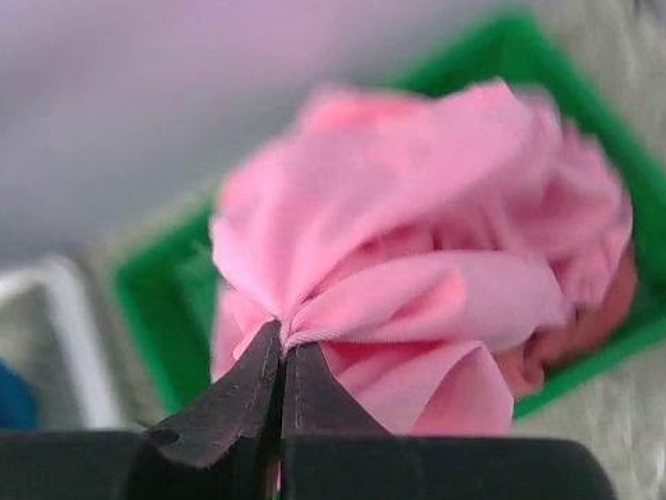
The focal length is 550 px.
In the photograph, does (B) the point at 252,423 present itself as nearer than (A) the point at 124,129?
Yes

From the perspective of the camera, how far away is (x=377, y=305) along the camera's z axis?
0.14 metres

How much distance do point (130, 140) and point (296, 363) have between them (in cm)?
35.0

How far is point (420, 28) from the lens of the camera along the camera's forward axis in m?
0.43

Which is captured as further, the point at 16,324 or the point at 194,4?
the point at 16,324

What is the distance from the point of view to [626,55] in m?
0.44

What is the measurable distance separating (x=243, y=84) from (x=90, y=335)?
248 mm

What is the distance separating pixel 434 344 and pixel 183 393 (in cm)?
29.5

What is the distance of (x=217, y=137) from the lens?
0.45 m

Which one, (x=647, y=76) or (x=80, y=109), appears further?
(x=647, y=76)

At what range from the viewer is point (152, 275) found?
448mm

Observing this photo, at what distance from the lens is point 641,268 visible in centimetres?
39.3

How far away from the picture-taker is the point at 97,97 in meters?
0.36

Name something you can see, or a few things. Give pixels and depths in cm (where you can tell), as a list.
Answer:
- bin (164, 306): 44.8 cm
- t-shirt (408, 256)

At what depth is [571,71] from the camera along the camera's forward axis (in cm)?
38.4

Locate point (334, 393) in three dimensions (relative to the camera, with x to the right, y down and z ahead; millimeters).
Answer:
(0, 25, 93)

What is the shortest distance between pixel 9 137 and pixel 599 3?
46.0 centimetres

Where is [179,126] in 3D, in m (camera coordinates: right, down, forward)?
(-0.118, -0.095, 0.419)
